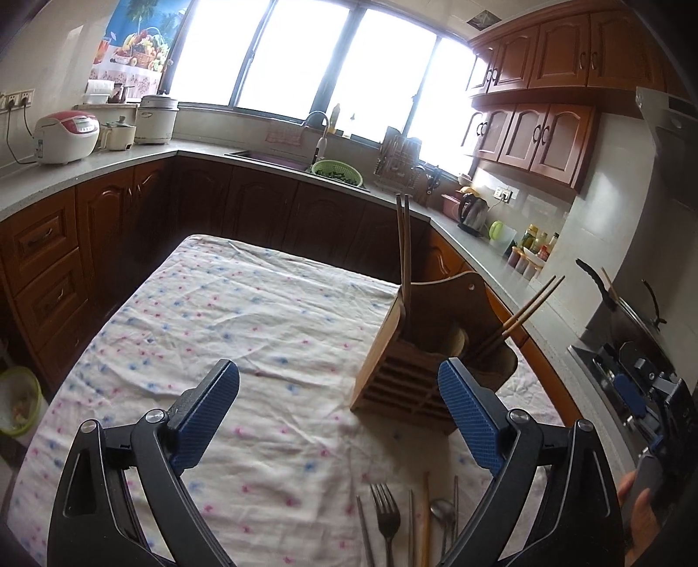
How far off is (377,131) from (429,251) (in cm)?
112.0

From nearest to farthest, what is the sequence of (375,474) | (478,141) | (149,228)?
1. (375,474)
2. (149,228)
3. (478,141)

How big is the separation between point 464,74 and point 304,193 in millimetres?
1663

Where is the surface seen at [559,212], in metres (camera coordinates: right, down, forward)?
(1.175, -0.387, 1.009)

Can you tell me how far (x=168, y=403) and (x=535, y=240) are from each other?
158.5cm

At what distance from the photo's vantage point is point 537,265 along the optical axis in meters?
0.94

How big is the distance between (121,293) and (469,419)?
1.44m

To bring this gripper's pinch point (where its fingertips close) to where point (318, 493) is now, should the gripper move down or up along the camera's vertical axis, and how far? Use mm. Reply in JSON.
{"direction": "down", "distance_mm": 156}

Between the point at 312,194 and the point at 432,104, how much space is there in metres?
1.37

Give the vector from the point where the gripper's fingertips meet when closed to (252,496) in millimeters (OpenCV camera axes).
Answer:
(-72, 147, 42)

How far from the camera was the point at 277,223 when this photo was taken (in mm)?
1381

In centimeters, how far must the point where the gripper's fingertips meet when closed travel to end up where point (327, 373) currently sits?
21.6

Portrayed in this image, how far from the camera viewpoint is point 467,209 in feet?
4.63

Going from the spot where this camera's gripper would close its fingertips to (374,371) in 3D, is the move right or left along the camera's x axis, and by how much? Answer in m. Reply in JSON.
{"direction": "right", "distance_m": 0.039}

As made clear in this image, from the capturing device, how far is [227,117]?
1.54 metres

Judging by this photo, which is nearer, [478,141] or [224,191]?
[224,191]

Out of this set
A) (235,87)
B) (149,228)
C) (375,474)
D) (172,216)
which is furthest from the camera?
(235,87)

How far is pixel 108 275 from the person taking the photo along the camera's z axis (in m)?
0.88

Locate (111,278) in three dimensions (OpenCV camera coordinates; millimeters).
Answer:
(-1017, -34, 905)

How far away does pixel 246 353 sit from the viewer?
315 millimetres

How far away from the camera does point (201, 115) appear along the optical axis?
1.52 meters

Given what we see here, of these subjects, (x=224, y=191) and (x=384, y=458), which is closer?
(x=384, y=458)

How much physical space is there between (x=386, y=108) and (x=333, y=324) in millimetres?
1946

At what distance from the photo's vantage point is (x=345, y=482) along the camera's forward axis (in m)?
0.21

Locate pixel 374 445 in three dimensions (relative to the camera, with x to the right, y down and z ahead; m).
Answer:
(0.043, 0.175, 0.259)

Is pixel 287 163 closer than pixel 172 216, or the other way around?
pixel 172 216

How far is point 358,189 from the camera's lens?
133.1cm
